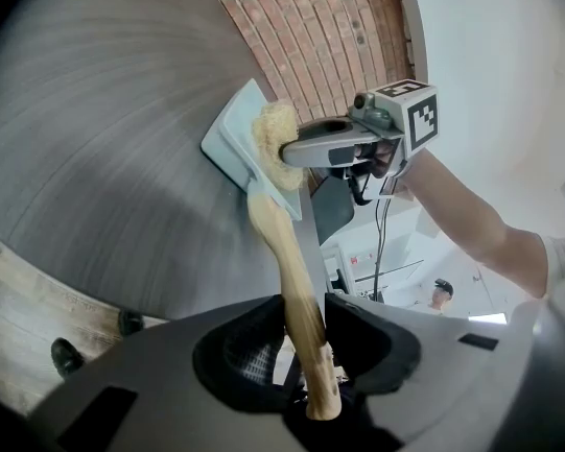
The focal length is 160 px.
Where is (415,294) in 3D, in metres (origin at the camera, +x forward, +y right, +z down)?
(2.732, 2.988, 1.633)

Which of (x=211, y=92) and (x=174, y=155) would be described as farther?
(x=211, y=92)

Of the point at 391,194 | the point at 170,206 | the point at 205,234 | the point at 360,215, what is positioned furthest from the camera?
the point at 360,215

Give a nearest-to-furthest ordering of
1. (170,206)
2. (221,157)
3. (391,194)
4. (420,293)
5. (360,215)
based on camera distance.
(170,206)
(221,157)
(391,194)
(360,215)
(420,293)

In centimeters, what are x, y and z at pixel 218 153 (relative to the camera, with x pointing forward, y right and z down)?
(12.7, -5.6, -6.2)

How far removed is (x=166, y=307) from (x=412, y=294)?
4328 mm

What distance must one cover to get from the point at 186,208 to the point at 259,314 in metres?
0.080

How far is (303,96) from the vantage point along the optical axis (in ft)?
1.906

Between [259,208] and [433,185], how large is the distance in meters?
0.261

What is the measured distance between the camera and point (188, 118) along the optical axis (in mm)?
112

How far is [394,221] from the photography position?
3.834ft

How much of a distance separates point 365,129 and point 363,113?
33mm

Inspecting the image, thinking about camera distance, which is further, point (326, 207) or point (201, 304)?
point (326, 207)

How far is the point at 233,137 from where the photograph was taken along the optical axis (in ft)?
0.376

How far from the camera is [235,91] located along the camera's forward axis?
0.215 meters

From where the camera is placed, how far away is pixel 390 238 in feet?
4.675

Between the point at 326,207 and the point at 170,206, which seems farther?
the point at 326,207

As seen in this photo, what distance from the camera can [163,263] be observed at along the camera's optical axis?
7.4cm

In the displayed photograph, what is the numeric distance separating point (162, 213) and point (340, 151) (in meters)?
0.155

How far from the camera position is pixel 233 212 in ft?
0.483

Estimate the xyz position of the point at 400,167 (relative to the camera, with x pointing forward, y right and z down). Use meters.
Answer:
(0.145, 0.134, -0.068)

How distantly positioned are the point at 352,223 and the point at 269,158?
132.3cm

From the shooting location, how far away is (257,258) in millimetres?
163
